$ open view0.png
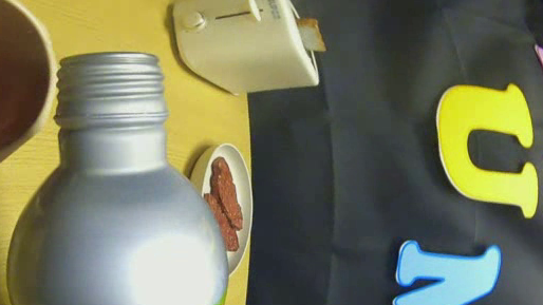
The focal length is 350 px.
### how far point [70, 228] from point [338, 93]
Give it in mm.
785

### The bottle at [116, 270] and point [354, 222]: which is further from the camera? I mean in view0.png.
point [354, 222]

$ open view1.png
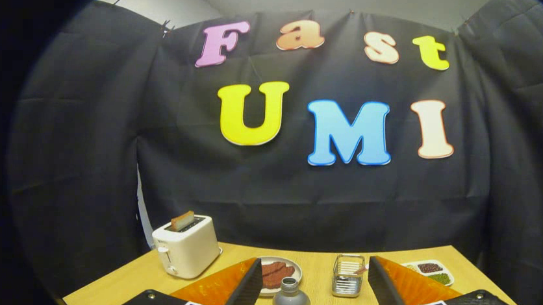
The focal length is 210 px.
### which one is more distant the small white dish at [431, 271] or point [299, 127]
point [299, 127]

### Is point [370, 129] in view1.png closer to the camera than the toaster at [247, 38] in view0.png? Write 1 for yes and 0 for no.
0

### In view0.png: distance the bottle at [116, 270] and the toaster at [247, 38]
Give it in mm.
452

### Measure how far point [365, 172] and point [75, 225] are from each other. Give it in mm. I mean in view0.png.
744

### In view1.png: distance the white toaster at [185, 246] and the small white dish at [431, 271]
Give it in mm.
690

